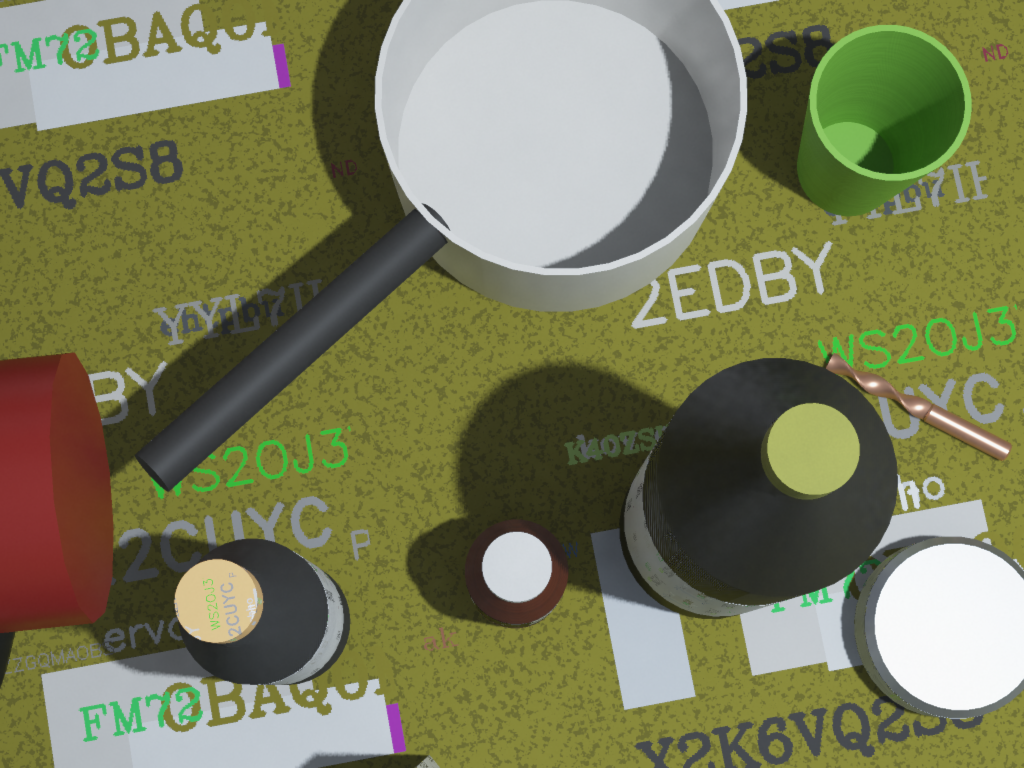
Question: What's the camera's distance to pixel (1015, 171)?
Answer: 93.9 cm.

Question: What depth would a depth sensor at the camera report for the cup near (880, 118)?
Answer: 92.4 cm.

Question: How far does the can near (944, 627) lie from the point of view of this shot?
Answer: 86.7 cm.

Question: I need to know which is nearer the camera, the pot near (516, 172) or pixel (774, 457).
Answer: Pixel (774, 457).

